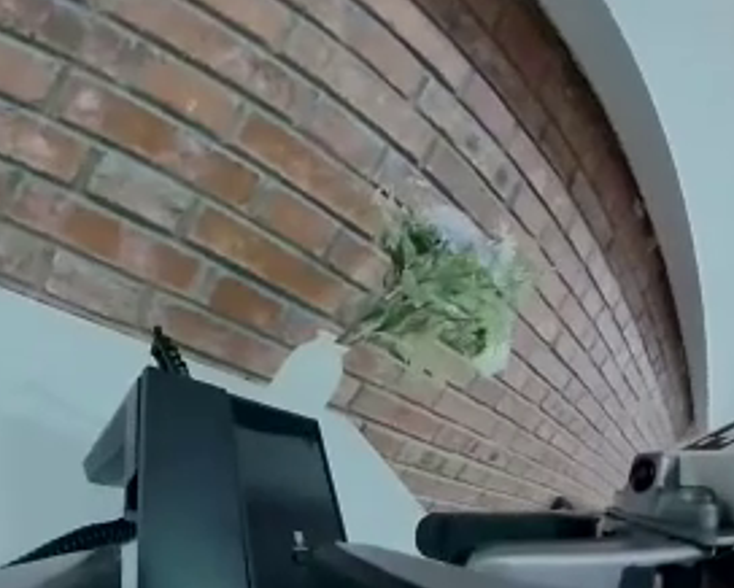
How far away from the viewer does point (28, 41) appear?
0.911ft

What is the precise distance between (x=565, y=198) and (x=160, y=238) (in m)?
0.707

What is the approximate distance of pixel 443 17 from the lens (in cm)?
53.1

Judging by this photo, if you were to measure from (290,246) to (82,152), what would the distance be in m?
0.264

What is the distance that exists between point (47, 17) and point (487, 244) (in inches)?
18.52

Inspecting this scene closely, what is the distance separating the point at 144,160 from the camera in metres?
0.378

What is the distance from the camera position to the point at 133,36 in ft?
1.103

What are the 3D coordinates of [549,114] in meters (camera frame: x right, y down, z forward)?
(0.313, -0.297, 0.693)

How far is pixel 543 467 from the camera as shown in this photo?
1.191 metres

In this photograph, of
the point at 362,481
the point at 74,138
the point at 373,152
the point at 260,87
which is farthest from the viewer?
the point at 373,152

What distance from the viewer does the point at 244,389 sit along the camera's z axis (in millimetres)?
493

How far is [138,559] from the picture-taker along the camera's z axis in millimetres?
106

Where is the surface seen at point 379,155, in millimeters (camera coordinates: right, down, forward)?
(20, -177, 537)

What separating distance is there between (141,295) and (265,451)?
0.313 meters

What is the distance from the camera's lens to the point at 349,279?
0.568 m

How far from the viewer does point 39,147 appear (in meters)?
0.311

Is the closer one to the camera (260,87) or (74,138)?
(74,138)

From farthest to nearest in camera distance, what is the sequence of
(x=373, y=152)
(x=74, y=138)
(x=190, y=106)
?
(x=373, y=152) > (x=190, y=106) > (x=74, y=138)

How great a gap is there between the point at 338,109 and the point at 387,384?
42.3 cm

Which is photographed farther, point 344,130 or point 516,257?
point 344,130

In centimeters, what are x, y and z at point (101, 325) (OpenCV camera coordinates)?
(-29.7, 3.0, 39.6)

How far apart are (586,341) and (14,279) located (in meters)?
1.152

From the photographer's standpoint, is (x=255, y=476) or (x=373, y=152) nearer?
(x=255, y=476)
